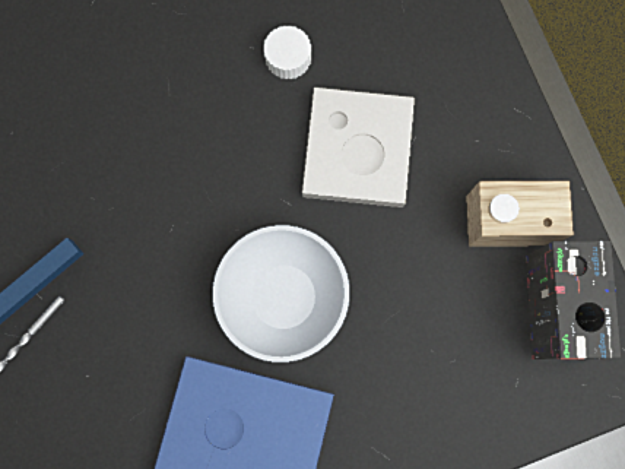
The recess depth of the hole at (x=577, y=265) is 0.7 centimetres.
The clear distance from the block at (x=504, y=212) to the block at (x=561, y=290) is 0.8 centimetres.
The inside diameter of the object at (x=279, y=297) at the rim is 9.3 centimetres.
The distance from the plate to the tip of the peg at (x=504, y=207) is 0.8 centimetres.
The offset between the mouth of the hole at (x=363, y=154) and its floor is 0.5 centimetres.
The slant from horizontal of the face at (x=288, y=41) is 0°.
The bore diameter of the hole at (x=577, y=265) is 1.5 centimetres.
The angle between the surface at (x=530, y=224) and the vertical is 90°.
